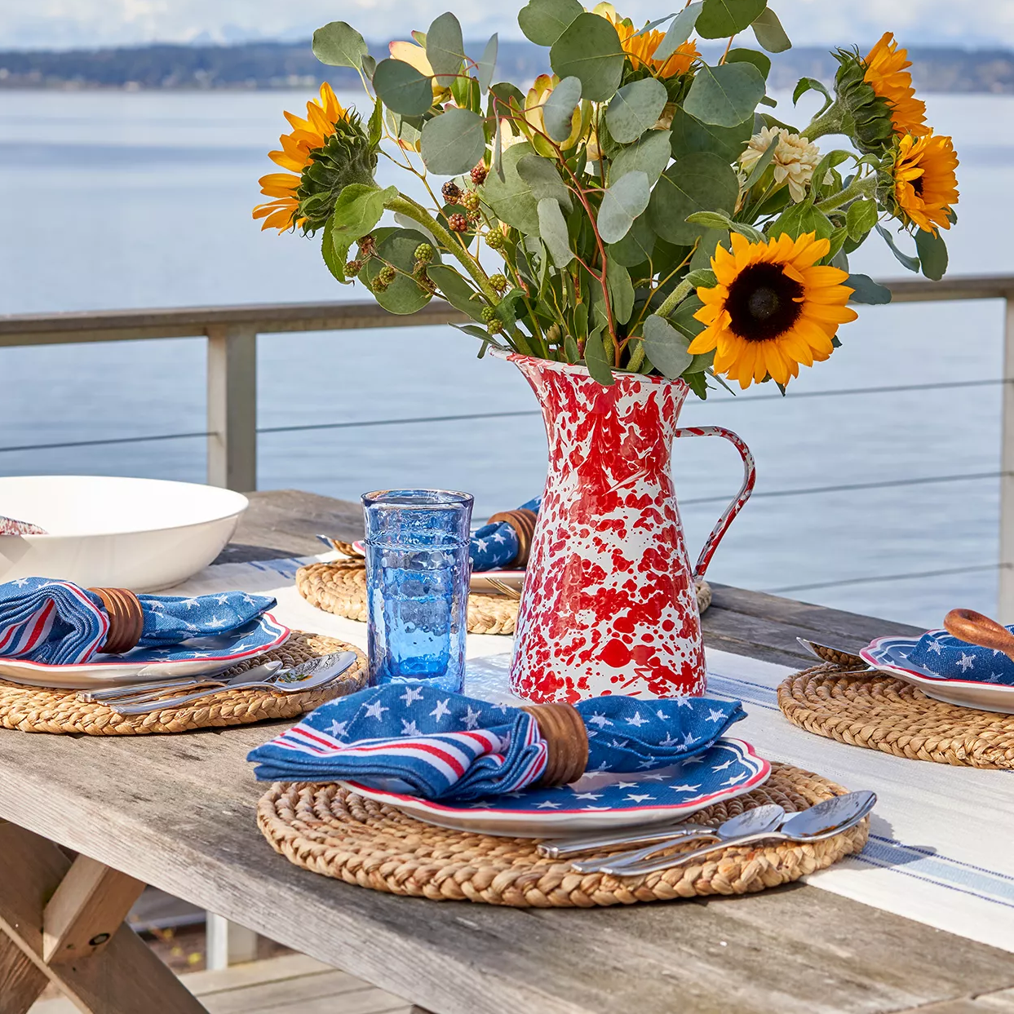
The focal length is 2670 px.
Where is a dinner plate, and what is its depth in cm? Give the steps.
Position in the image: (595, 796)
Endpoints: (350, 789), (768, 774)
Size in the image = √((768 − 350)² + (789 − 774)²) = 418 px
Actual size ≈ 26.5 cm
Distance = focal length × actual size / size in the image = 2670 × 26.5 / 418 = 169.3 cm
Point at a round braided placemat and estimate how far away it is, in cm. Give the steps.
Position in the image: (517, 861)
Endpoints: (272, 847), (855, 852)
Size in the image = √((855 − 272)² + (852 − 847)²) = 583 px
Actual size ≈ 35.6 cm
Distance = focal length × actual size / size in the image = 2670 × 35.6 / 583 = 163.0 cm
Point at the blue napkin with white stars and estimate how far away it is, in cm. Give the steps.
Position in the image: (480, 741)
Endpoints: (248, 756), (744, 715)
Size in the image = √((744 − 248)² + (756 − 715)²) = 498 px
Actual size ≈ 32.0 cm
Distance = focal length × actual size / size in the image = 2670 × 32.0 / 498 = 171.6 cm
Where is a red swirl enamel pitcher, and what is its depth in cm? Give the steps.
Position in the image: (612, 544)
Endpoints: (607, 693), (617, 373)
Size in the image = √((617 − 607)² + (693 − 373)²) = 320 px
Actual size ≈ 23.6 cm
Distance = focal length × actual size / size in the image = 2670 × 23.6 / 320 = 196.9 cm
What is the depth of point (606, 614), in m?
1.957
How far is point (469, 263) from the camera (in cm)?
199.4
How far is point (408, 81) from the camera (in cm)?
190.7
